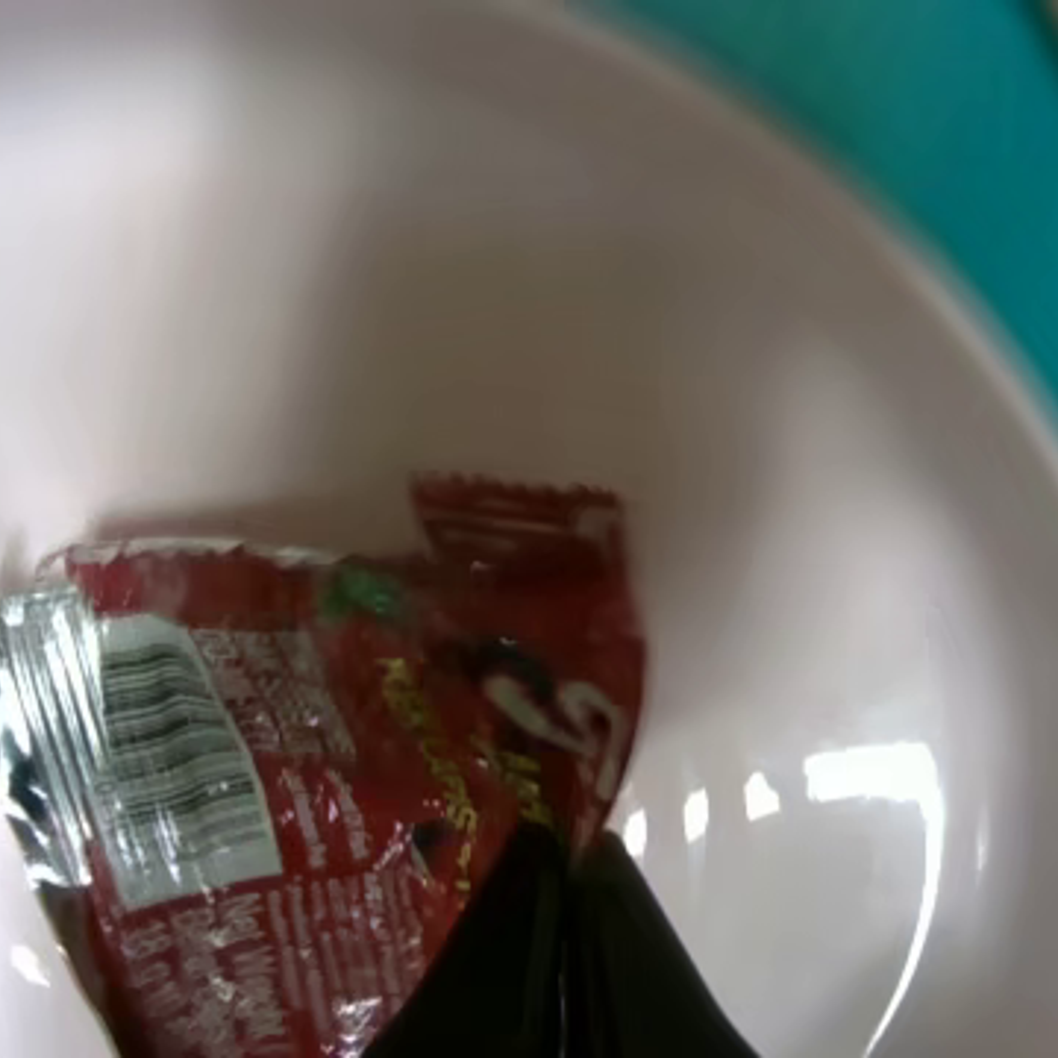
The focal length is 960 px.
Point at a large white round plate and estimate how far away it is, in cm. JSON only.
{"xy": [89, 263], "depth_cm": 9.1}
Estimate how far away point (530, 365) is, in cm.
9.5
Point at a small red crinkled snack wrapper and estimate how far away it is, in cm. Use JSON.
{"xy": [286, 721], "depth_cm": 10.3}
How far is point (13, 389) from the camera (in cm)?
9.6
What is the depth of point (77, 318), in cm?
9.3
